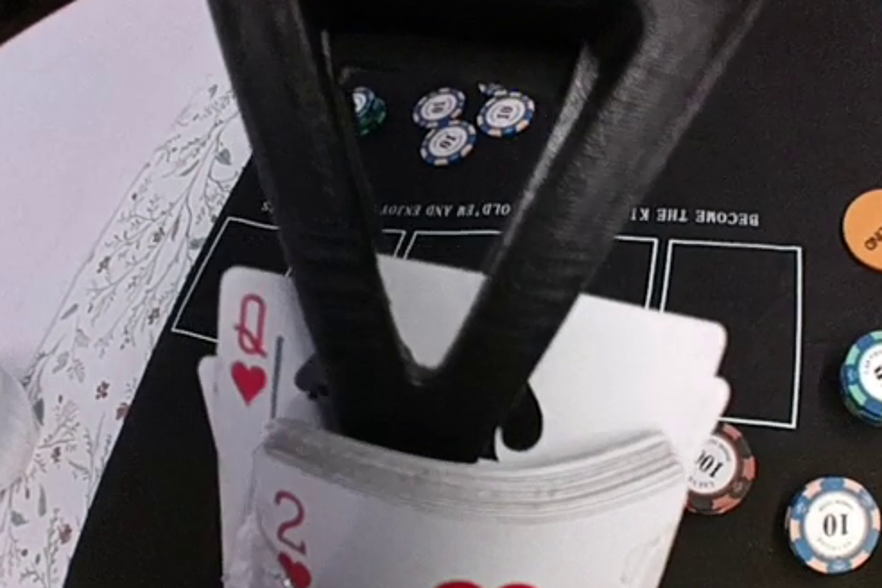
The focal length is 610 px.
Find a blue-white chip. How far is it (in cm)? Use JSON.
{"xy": [447, 144], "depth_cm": 40.0}
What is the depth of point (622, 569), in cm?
7.3
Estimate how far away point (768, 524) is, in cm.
22.8
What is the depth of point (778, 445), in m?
0.24
